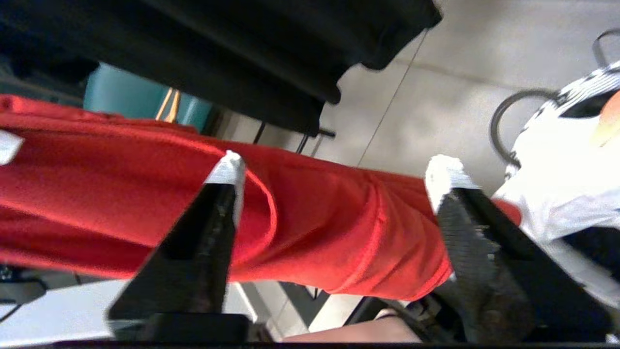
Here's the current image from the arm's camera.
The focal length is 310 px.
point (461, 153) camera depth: 36.3 in.
